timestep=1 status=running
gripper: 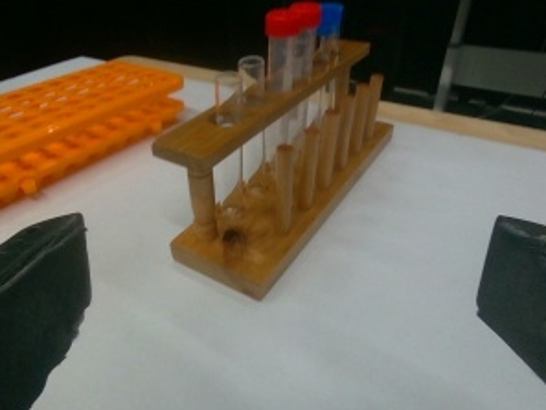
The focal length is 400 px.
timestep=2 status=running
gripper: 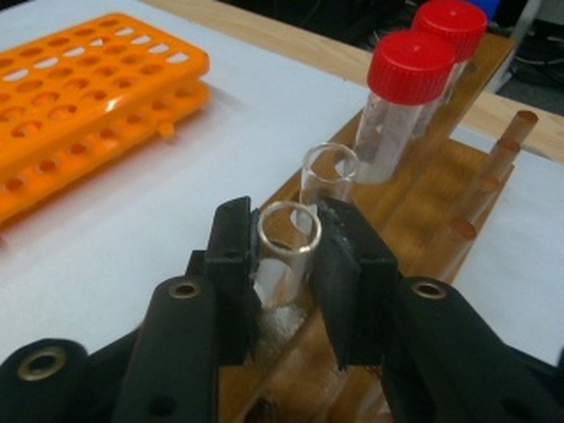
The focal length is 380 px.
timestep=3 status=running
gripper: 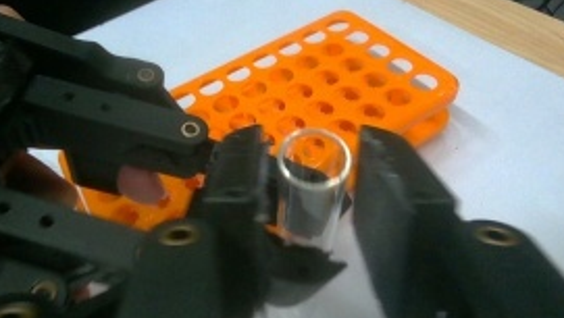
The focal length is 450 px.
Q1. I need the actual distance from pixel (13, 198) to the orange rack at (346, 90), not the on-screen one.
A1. 23.3 cm.

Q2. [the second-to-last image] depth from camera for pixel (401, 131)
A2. 11.8 cm.

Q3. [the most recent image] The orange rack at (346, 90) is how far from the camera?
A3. 30.1 cm.

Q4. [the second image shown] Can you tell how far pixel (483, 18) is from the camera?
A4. 12.1 cm.

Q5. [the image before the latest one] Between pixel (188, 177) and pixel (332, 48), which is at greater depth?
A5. Pixel (332, 48).

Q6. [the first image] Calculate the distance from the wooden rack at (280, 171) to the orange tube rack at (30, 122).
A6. 23.3 cm.

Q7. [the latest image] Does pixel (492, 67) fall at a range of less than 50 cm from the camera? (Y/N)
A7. Y.

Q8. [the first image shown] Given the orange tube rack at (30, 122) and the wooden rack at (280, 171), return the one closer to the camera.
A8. The wooden rack.

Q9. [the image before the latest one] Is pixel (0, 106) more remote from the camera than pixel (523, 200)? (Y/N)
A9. N.

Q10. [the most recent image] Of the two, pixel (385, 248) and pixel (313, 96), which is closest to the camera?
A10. Pixel (385, 248).

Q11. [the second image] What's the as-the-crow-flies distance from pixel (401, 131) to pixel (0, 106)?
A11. 23.7 cm.

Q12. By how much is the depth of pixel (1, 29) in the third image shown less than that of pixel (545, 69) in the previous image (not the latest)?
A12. 148.2 cm.

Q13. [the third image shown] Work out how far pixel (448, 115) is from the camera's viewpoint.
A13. 31.2 cm.

